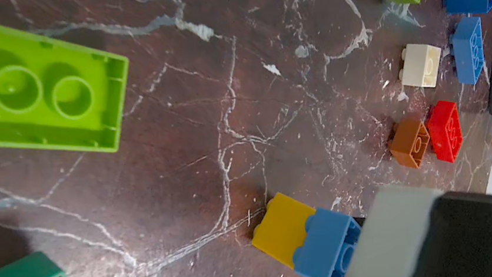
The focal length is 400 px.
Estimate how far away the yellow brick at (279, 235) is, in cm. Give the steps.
Physical size ≈ 3.2 cm
Opposite edges: (270, 256), (296, 200)
Size in the image = √((296 - 270)² + (256 - 200)²) = 62 px
Distance from the camera = focal length × physical size / size in the image = 400 × 3.2 / 62 = 20.6 cm
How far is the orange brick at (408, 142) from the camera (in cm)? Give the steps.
Physical size ≈ 4.2 cm
Opposite edges: (400, 164), (418, 116)
Size in the image = √((418 - 400)² + (164 - 116)²) = 51 px
Distance from the camera = focal length × physical size / size in the image = 400 × 4.2 / 51 = 32.9 cm
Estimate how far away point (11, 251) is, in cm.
13.4
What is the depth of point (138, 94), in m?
0.160
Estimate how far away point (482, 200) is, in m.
0.087
